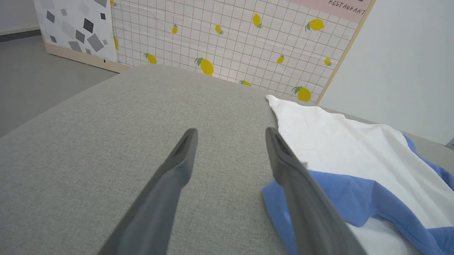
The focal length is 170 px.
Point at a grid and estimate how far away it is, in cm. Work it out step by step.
Location: (243, 51)
Edge pixels: (112, 14), (339, 59)
Apparent span = sqrt((339 - 112)**2 + (59 - 14)**2) = 231 px
Real span ~ 125.9 cm
Distance = focal length * real span / apparent span = 170 * 125.9 / 231 = 92.7 cm
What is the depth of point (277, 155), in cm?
9.5
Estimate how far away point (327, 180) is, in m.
0.216
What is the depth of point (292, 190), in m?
0.079
